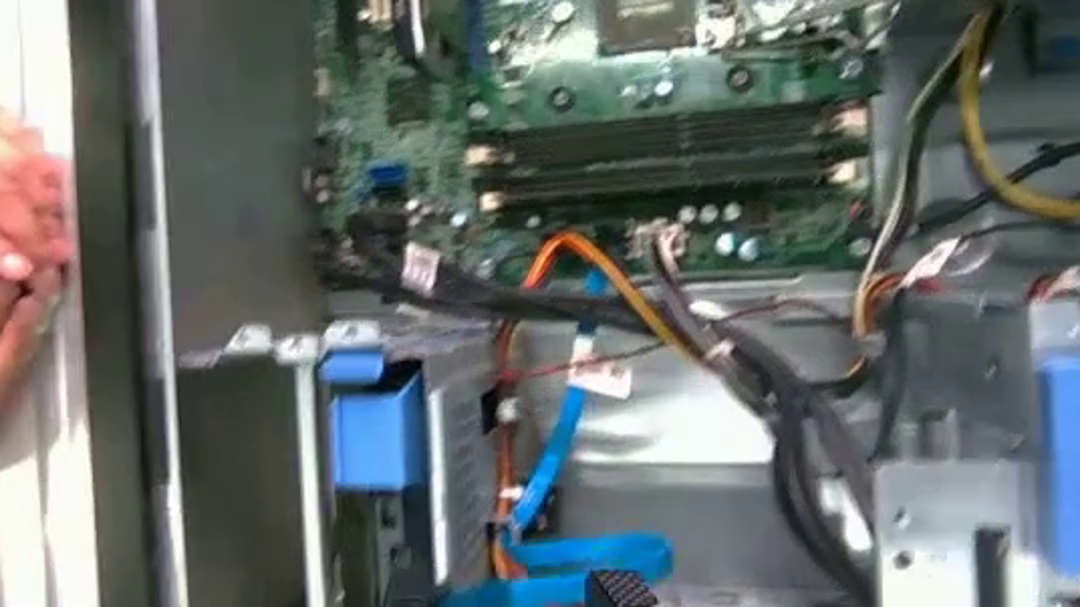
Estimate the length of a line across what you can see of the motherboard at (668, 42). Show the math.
Actual size ≈ 24.9 cm
Endpoints: (317, 42), (877, 42)
Size in the image = 877 − 317 = 560 px
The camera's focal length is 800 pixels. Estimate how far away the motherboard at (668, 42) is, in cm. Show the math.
Distance = focal length × actual size / size in the image = 800 × 24.9 / 560 = 35.6 cm
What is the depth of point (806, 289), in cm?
33.5
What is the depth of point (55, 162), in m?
0.455
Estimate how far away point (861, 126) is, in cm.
30.8
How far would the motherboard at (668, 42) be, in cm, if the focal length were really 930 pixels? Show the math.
Distance = focal length × actual size / size in the image = 930 × 24.9 / 560 = 41.4 cm
